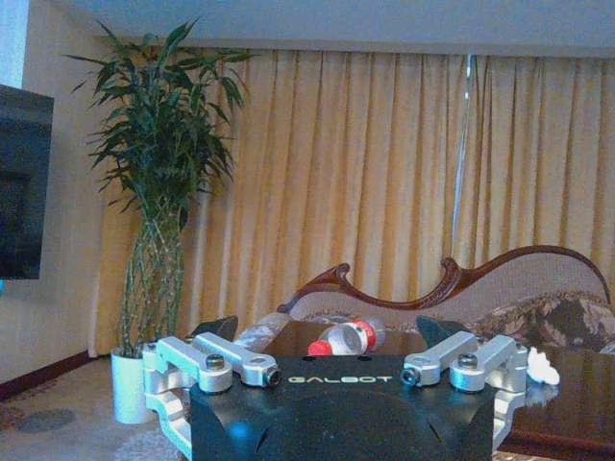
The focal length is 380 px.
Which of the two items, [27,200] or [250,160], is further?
[250,160]

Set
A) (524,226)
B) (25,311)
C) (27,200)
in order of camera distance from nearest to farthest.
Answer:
(27,200), (25,311), (524,226)

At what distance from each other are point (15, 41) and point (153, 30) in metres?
0.743

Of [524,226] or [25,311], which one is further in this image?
[524,226]

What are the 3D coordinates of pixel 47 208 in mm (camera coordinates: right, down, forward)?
(-1586, -161, 2265)

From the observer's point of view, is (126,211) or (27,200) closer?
(27,200)

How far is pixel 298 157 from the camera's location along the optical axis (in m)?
2.637

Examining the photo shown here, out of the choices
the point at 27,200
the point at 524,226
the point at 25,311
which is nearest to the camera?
the point at 27,200

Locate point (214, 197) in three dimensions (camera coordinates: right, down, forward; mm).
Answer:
(-673, -270, 2679)

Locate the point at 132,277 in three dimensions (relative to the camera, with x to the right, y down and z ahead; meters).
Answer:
(-0.937, 0.220, 1.985)

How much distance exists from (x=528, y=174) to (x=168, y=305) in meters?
2.421

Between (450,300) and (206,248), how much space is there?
164.1 cm

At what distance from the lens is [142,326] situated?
2115mm

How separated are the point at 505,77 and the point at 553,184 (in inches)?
31.11

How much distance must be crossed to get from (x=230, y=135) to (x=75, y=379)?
1.892 meters

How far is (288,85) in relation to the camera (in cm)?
265.7

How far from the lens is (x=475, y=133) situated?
2.512 m

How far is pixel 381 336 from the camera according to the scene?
696 millimetres

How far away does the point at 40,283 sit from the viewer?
7.344 ft

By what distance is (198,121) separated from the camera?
204.4 cm

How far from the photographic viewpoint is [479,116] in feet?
8.282

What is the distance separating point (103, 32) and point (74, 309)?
1.868 metres

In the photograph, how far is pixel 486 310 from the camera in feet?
6.167
